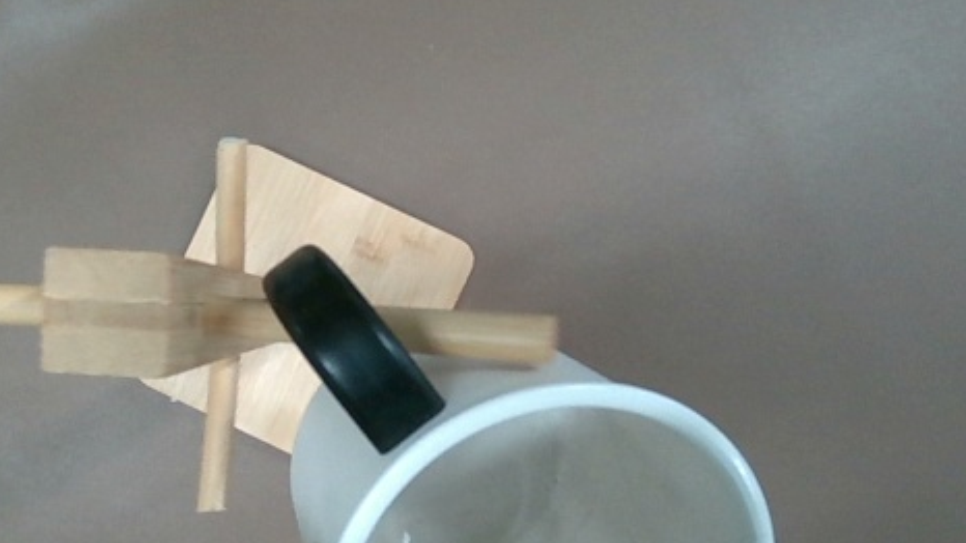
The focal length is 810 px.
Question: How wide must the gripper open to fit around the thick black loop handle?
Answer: Approximately 1.6 cm.

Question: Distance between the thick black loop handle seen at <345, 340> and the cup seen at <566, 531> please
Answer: Approximately 10.9 cm.

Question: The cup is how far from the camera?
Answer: Approximately 22.6 cm.

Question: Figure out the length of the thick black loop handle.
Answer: Approximately 4.2 cm.

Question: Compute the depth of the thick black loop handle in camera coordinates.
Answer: Approximately 15.3 cm.

